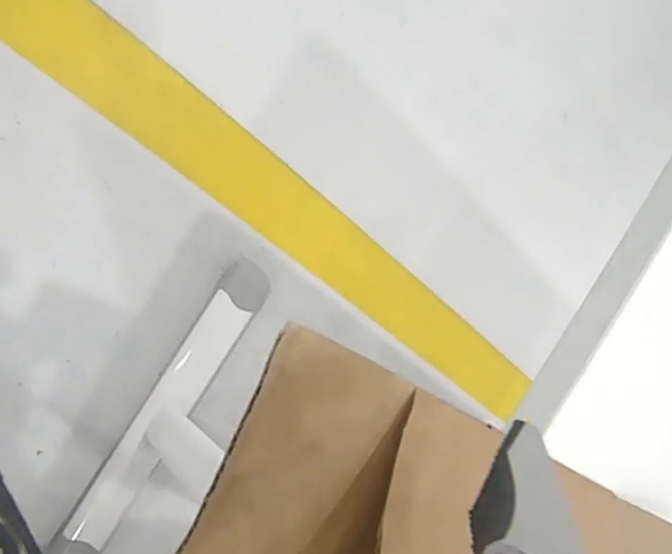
pixel (435, 127) camera range:
94.7cm
pixel (57, 28) distance to camera:
66.0cm
viewer distance to pixel (291, 215):
82.2cm
pixel (598, 41) camera distance:
112.6cm
Distance (pixel (435, 127), pixel (57, 28)):
55.3cm
distance camera to pixel (286, 301):
82.2cm
